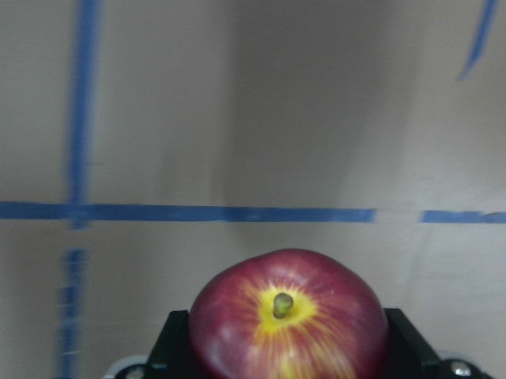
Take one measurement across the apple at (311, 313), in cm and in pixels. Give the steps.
Actual span ≈ 7.5 cm
Edge pixels: (190, 313), (384, 313)
Span in pixels = 384 − 190 = 194 px
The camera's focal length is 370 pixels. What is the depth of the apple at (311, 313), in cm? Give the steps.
Depth = focal length × actual span / span in pixels = 370 × 7.5 / 194 = 14.3 cm
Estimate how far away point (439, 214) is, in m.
0.280
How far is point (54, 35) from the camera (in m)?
0.178
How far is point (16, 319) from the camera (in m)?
0.210
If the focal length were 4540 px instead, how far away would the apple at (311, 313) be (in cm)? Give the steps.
Depth = focal length × actual span / span in pixels = 4540 × 7.5 / 194 = 175.5 cm
